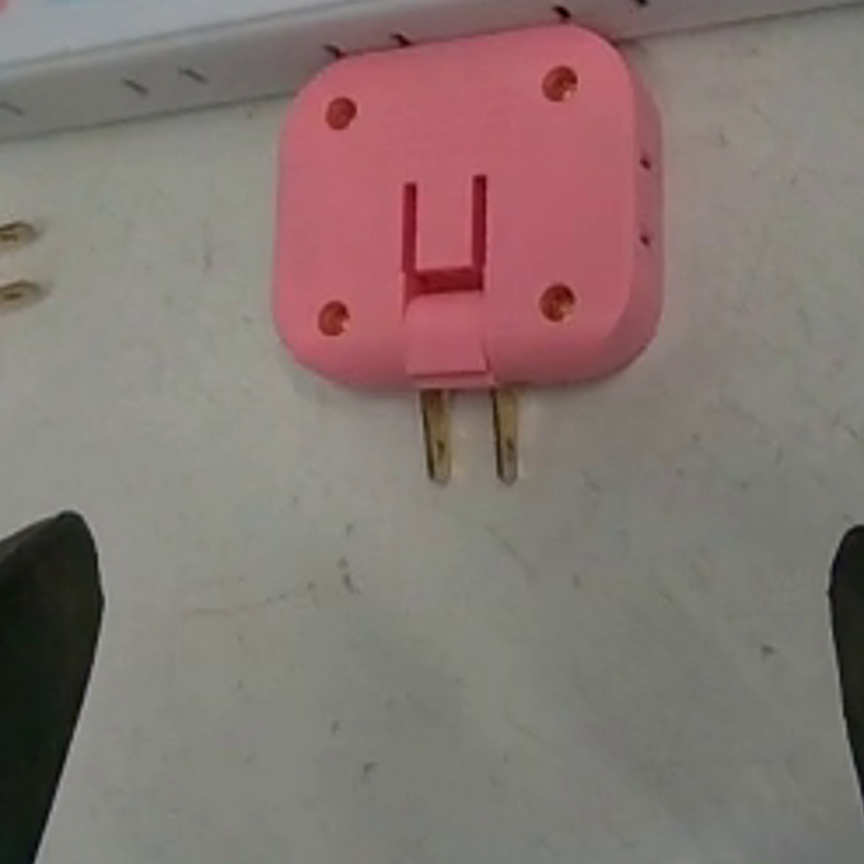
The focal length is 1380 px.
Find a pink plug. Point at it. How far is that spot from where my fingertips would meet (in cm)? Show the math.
Where the fingertips would meet: pixel (460, 558), depth ~ 14.9 cm
Pink plug: pixel (466, 183), depth ~ 22.2 cm
Ahead = object depth - fingertip depth = 22.2 - 14.9 = 7.3 cm
Right of the fingertips ~ -0.2 cm
Down from the fingertips ~ -5.2 cm
Distance = sqrt(ahead**2 + right**2 + down**2) = sqrt(7.3**2 + (-0.2)**2 + (-5.2)**2) = 9.0 cm
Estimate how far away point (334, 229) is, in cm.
23.1
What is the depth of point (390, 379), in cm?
22.6
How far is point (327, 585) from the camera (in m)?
0.24
